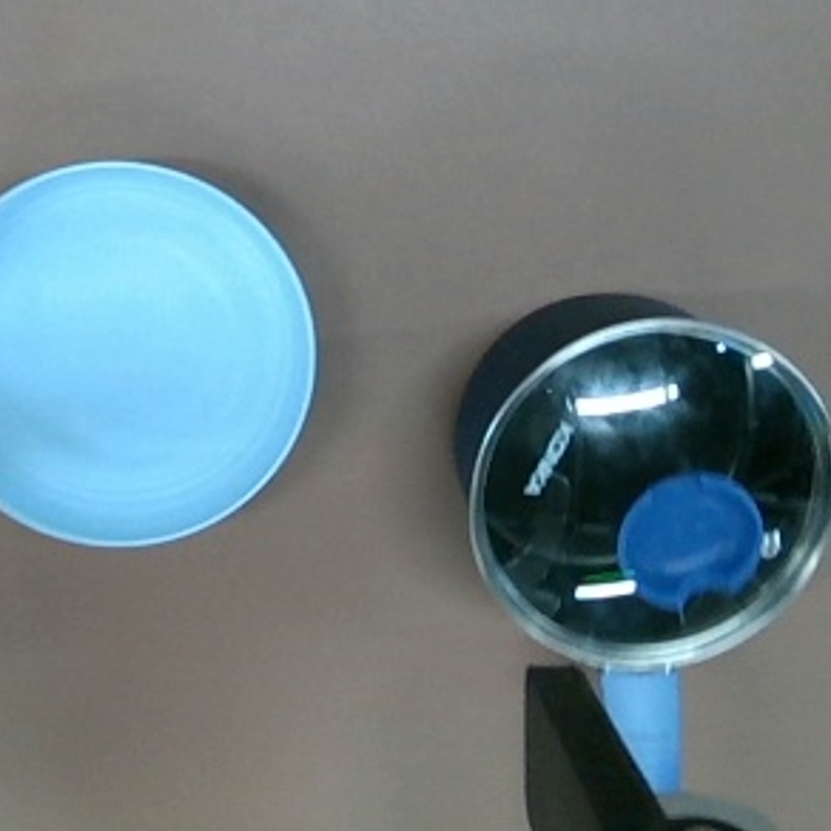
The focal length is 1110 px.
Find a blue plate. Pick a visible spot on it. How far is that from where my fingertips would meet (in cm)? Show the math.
Where the fingertips would meet: at (202, 690), depth ≈ 16.4 cm
Blue plate: at (118, 342), depth ≈ 57.3 cm
Forward = object depth - fingertip depth = 57.3 - 16.4 = 40.9 cm
Right of the fingertips ≈ -7.1 cm
Down from the fingertips ≈ -3.2 cm
Distance = sqrt(forward^2 + right^2 + down^2) = sqrt(40.9^2 + (-7.1)^2 + (-3.2)^2) = 41.6 cm
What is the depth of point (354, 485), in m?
0.595
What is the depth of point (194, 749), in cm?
62.8
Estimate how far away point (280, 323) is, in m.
0.566
